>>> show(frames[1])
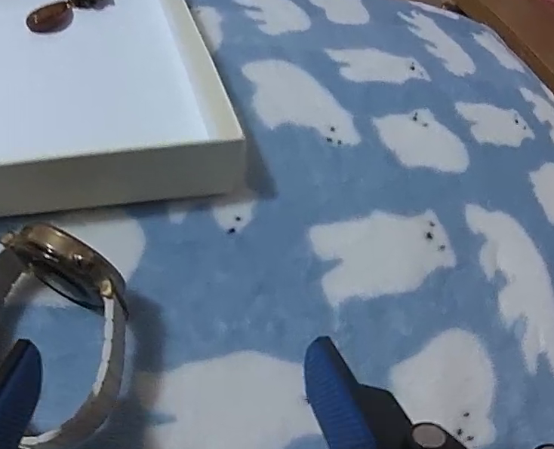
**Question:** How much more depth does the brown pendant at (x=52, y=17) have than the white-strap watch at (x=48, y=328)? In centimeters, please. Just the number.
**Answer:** 10.2

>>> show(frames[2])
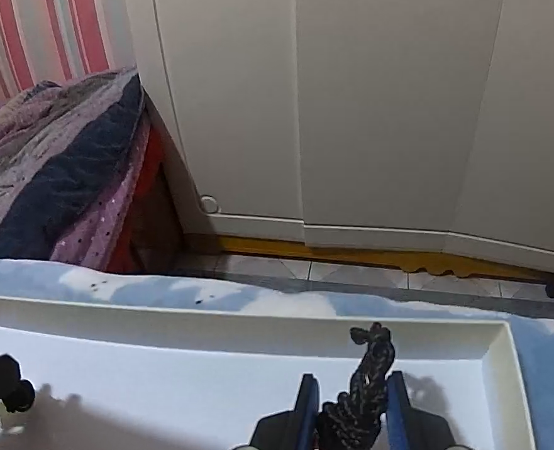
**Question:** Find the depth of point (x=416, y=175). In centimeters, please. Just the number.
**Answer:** 88.6

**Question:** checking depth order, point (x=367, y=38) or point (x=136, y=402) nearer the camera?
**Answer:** point (x=136, y=402)

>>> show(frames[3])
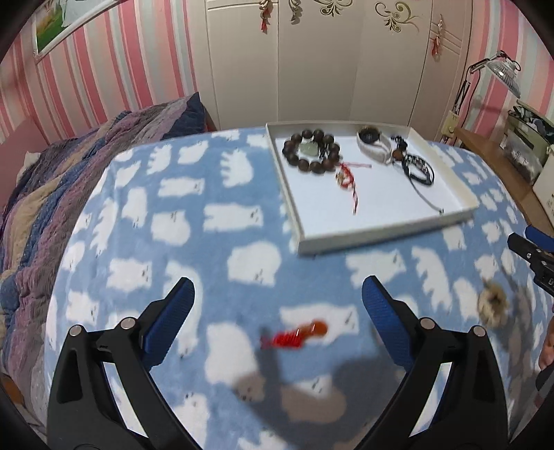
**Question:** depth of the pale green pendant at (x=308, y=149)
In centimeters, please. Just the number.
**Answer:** 33.6

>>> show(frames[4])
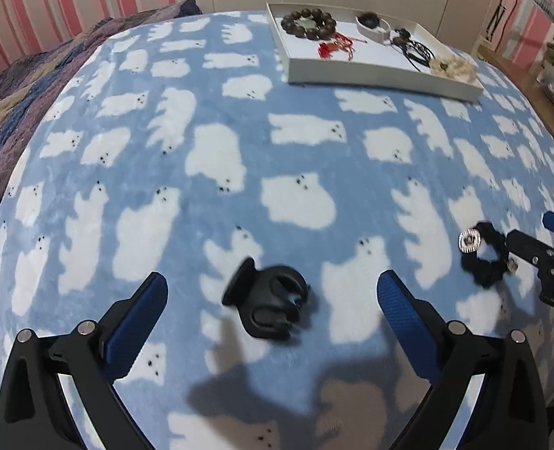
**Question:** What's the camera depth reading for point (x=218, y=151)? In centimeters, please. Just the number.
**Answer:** 21.7

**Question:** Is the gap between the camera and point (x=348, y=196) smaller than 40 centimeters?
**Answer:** Yes

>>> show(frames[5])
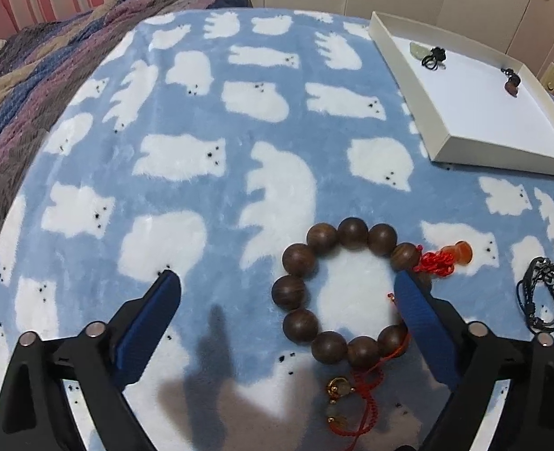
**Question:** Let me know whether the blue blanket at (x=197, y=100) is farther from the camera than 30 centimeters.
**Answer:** No

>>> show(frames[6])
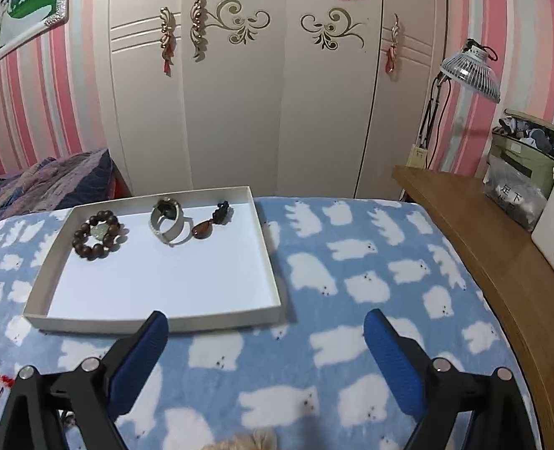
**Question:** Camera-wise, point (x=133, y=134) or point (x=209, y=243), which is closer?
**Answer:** point (x=209, y=243)

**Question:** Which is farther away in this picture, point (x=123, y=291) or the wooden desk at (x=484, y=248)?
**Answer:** wooden desk at (x=484, y=248)

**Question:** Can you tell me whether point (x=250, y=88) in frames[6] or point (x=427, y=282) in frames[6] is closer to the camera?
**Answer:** point (x=427, y=282) in frames[6]

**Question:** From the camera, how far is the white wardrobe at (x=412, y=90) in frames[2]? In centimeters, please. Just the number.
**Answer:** 75.0

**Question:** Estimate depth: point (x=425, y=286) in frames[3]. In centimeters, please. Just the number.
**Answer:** 20.2

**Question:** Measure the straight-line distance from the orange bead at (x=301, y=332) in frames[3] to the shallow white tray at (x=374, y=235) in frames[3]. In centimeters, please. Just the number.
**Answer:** 13.0

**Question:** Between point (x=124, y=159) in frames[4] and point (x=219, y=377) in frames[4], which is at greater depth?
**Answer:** point (x=124, y=159) in frames[4]

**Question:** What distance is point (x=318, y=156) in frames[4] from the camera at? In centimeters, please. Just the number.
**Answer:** 22.0

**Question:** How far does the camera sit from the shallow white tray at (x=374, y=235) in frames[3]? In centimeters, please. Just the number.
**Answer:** 22.2

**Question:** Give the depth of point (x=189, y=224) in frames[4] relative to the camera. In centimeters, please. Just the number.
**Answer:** 18.7

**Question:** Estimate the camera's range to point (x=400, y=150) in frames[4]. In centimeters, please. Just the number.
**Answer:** 23.1

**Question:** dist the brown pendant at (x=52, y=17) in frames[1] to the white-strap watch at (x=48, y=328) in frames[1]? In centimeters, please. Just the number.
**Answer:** 21.0

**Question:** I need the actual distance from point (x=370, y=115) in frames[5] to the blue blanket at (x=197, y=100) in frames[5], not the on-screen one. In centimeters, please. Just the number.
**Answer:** 15.4

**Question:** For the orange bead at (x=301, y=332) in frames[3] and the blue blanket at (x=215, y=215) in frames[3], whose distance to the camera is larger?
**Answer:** blue blanket

